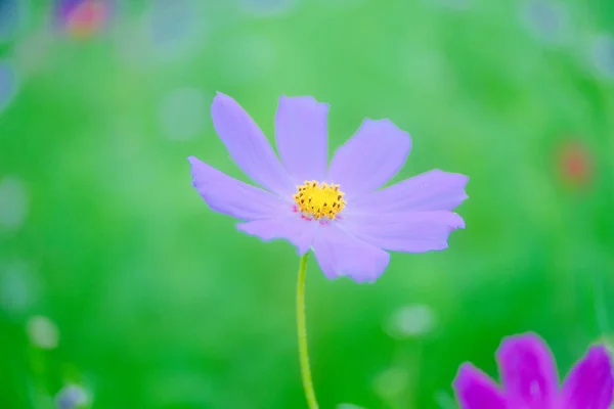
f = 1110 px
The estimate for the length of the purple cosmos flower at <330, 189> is 7.4 centimetres.
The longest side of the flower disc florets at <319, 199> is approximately 1.4 centimetres.
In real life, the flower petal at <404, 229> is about 3.0 centimetres long.
